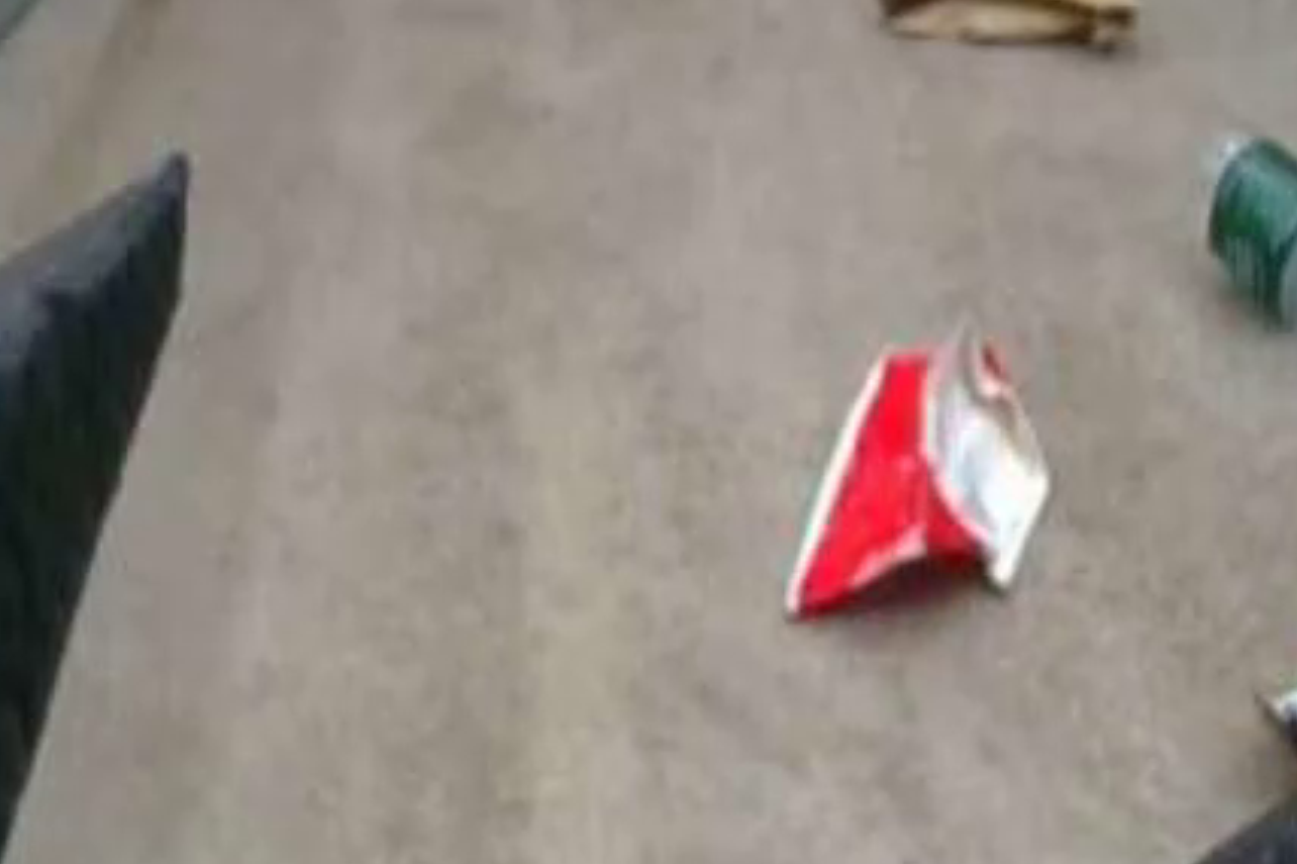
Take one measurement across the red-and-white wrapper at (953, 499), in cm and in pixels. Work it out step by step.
Actual span ≈ 9.5 cm
Edge pixels: (835, 452), (1029, 530)
Span in pixels = √((1029 - 835)² + (530 - 452)²) = 209 px
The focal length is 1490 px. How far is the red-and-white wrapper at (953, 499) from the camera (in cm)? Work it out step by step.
Depth = focal length × actual span / span in pixels = 1490 × 9.5 / 209 = 67.7 cm
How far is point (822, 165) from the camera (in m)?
0.980
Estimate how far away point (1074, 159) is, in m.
0.968
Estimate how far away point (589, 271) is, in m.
0.903
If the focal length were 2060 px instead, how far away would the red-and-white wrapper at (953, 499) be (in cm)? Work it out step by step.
Depth = focal length × actual span / span in pixels = 2060 × 9.5 / 209 = 93.6 cm
